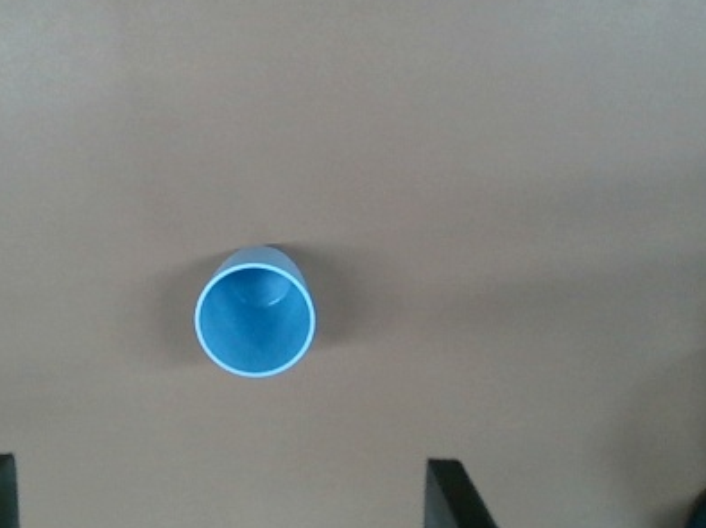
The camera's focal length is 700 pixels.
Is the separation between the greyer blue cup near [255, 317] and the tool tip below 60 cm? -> Yes
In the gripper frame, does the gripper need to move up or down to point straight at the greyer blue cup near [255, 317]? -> Down
